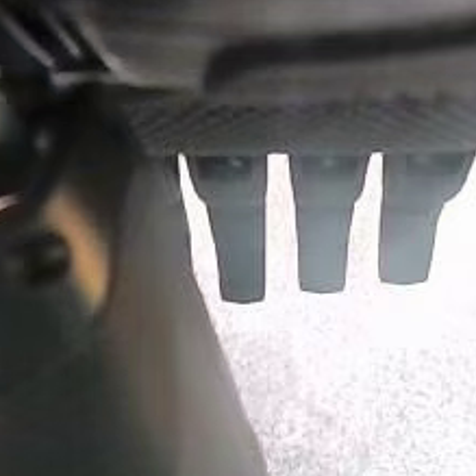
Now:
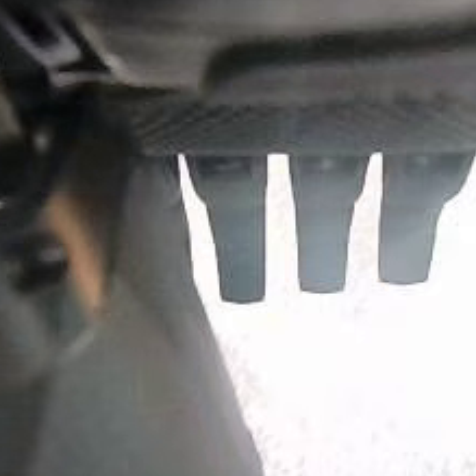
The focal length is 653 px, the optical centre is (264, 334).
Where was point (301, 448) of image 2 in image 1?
[287, 355]
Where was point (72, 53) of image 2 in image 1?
on the gripper
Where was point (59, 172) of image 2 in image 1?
on the gripper
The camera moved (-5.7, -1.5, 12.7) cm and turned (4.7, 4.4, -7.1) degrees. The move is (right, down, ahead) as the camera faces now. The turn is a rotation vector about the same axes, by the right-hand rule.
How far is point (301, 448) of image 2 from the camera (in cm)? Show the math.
In image 1: (287, 355)
Lens distortion: small
Corrected for the turn = (287, 355) rotated by (-4.7, -4.4, 7.1) degrees = (231, 408)
Disparity in x = 231 − 301 = -70 px
Pixels from centre = 231 − 264 = -33 px
Depth = (focal length × move right − pixels from centre × move ahead) ÷ disparity = (653 × (-5.7) − (-33) × 12.7) ÷ (-70) = (-3722.1 − (-419.1)) ÷ (-70) = -3303 ÷ (-70) = 47.2 cm
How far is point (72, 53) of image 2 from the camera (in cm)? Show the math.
In image 1: it moves with the camera, so can't triangulate
Depth by eye ≈ 5.2 cm
